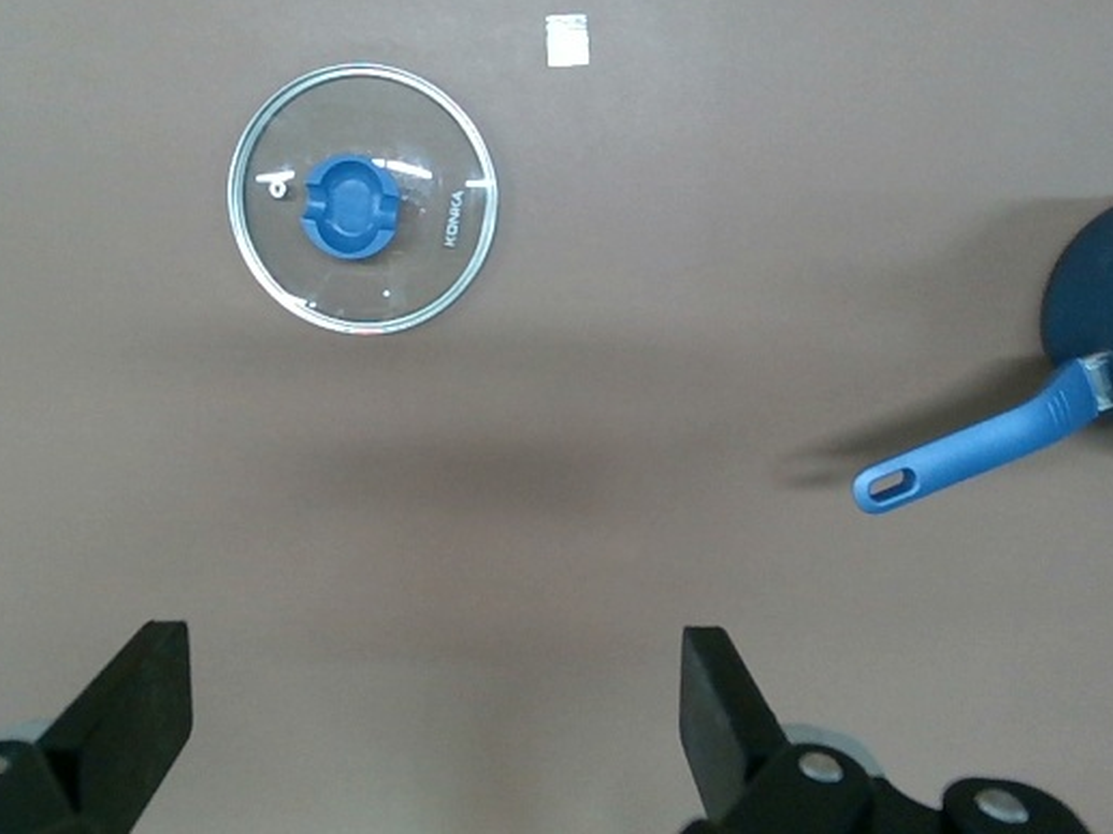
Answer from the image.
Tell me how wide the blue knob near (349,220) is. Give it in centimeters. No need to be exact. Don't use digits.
Five centimetres
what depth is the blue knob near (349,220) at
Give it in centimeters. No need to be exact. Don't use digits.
Fifty centimetres
